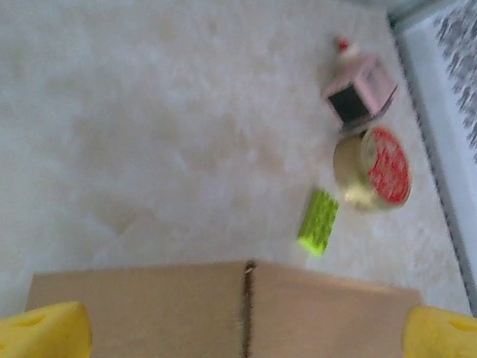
[request] In an unaltered print of this photo, which half, right or left, should you tell a friend to check for the little pink block at 358,93?
[reply] Right
[request] In a NumPy image array indexed as img[row, col] with row 0 at the top, is the row index of the little pink block at 358,93 smaller than that of the small lime green brick at 318,222?
[reply] Yes
